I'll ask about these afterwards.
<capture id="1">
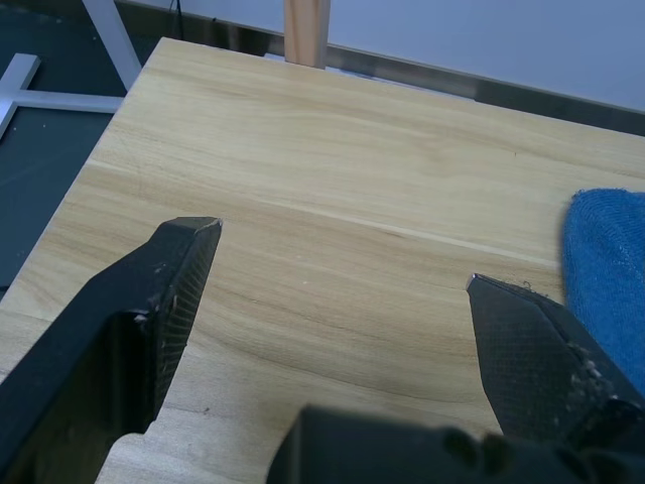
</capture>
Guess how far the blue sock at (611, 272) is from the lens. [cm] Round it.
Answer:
Around 18 cm.
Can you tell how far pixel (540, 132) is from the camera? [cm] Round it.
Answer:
Pixel (540, 132) sits about 23 cm away.
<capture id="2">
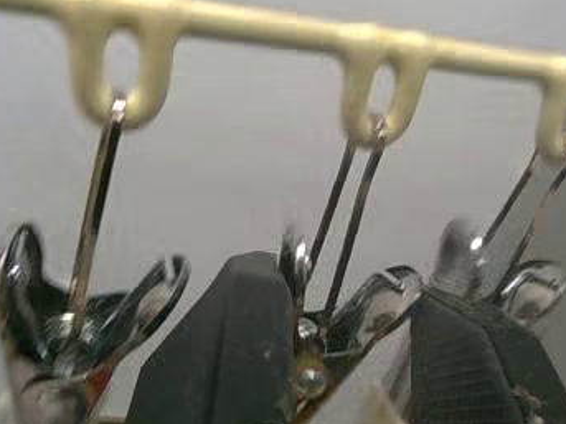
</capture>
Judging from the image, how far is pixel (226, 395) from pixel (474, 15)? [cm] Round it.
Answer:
Just about 71 cm.
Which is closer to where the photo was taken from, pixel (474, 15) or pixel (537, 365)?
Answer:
That's pixel (537, 365).
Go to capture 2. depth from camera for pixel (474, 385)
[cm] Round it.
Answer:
Looks like 8 cm.
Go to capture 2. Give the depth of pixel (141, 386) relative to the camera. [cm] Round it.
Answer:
Estimated at 7 cm.
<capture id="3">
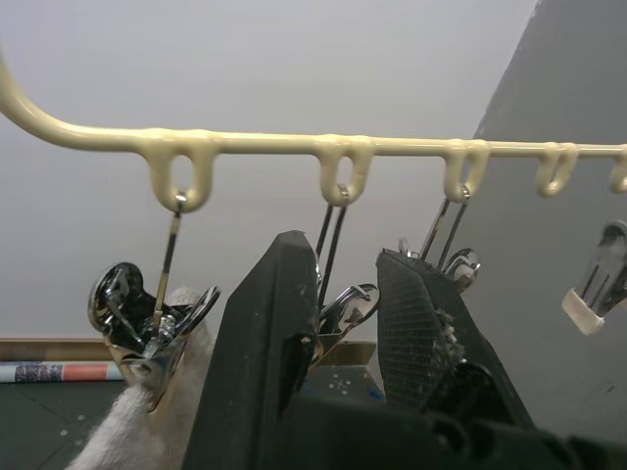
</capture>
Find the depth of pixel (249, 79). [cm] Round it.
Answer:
About 59 cm.
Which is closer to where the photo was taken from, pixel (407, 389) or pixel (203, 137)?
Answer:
The closer one is pixel (407, 389).
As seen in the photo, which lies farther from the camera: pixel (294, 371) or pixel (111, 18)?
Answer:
Pixel (111, 18) lies farther out.
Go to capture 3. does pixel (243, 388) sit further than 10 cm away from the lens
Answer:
No
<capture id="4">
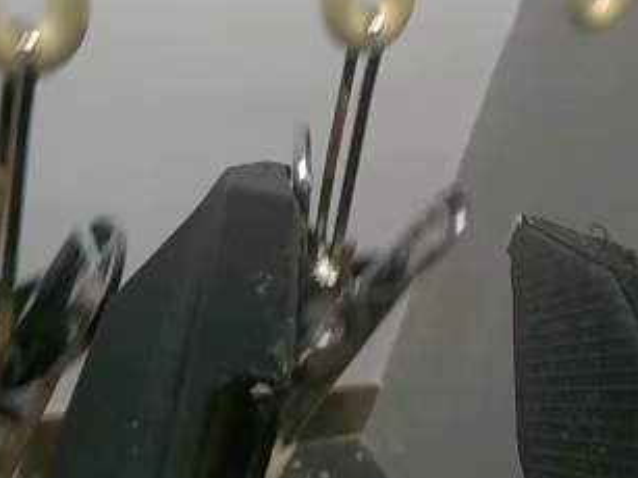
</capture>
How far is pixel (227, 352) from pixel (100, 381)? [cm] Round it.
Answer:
They're about 1 cm apart.
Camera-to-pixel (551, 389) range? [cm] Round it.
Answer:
That's 9 cm.
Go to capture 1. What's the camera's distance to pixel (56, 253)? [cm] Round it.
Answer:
Close to 19 cm.
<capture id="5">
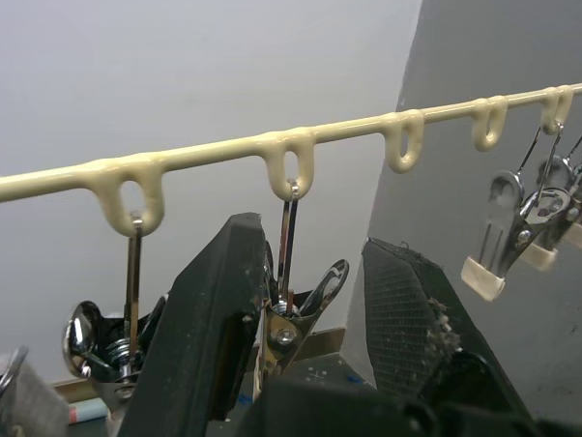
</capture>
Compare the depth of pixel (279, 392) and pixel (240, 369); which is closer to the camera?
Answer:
Should be pixel (279, 392).
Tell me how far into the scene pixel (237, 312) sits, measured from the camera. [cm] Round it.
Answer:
Estimated at 6 cm.
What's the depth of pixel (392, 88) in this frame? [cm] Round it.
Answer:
The depth is 76 cm.
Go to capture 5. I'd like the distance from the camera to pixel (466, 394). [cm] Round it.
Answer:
It's 6 cm away.
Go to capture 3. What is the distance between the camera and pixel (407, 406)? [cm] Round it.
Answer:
7 cm.
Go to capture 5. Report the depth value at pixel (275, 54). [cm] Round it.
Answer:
I'd estimate 63 cm.
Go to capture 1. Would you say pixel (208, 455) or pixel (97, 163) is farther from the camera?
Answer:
Farther: pixel (97, 163)
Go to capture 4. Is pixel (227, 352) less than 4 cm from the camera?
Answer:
No
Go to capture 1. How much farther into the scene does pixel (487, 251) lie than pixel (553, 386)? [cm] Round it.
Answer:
13 cm more distance.
